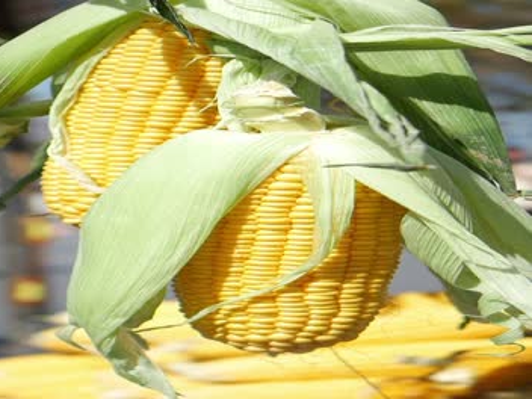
Camera distance of the pale yellow corn seen at (278, 253)? Give it in millimeters.
Answer:
approx. 443 millimetres
How far away from the viewer does the spot at pixel (451, 191) sit? Give it in millimeters.
Answer:
approx. 444 millimetres
Where along the depth axis is the spot at pixel (519, 307), counting from the camera? Give it in millimeters.
Answer:
approx. 441 millimetres
